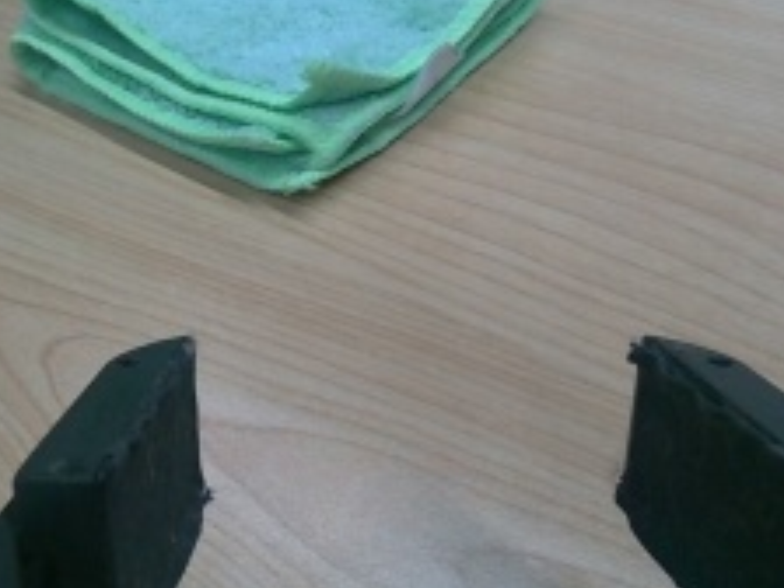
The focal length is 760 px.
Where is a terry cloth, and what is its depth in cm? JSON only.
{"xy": [264, 43], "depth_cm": 21.2}
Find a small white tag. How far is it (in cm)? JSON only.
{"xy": [446, 57], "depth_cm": 20.7}
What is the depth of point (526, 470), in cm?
13.7
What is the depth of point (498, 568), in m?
0.126
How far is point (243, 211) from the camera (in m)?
0.192
